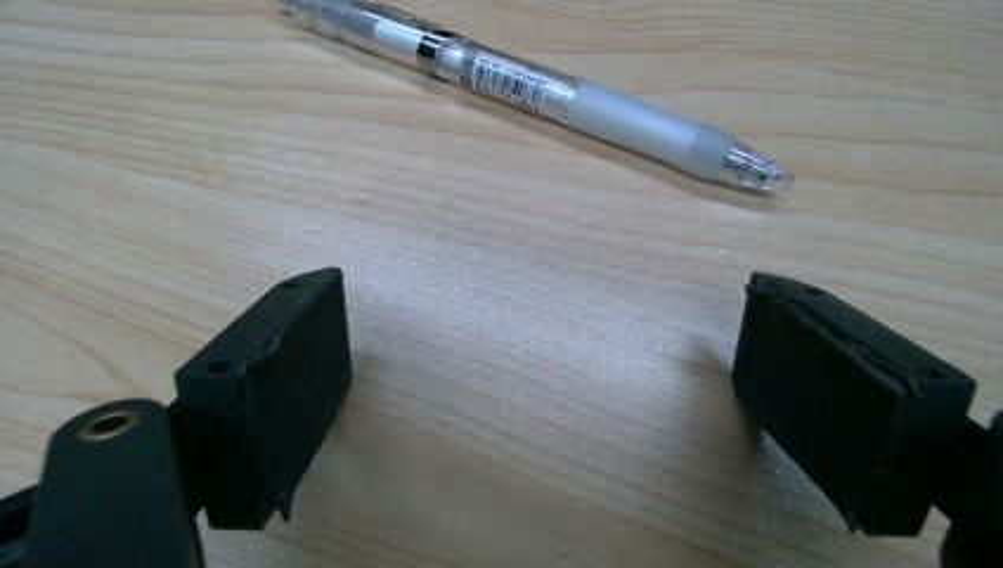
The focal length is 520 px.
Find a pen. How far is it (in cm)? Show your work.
Position in the image: (533, 84)
Endpoints: (528, 111), (544, 67)
Size in pixels = √((544 − 528)² + (111 − 67)²) = 47 px
Physical size ≈ 1.1 cm
Depth = focal length × physical size ÷ size in pixels = 520 × 1.1 ÷ 47 = 12.2 cm
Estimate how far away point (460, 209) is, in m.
0.121
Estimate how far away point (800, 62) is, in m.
0.146
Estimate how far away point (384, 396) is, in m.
0.101
